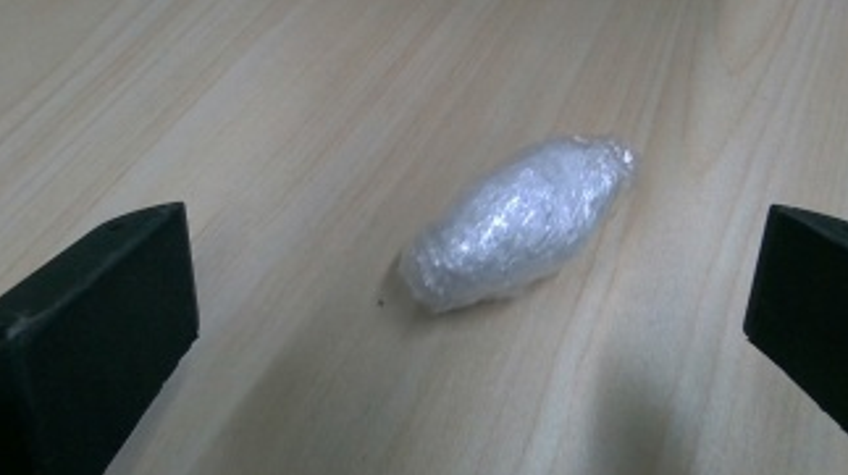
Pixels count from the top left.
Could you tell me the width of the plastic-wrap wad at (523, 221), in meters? Around 0.02 m.
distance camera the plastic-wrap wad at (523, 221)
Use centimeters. Around 11 cm.
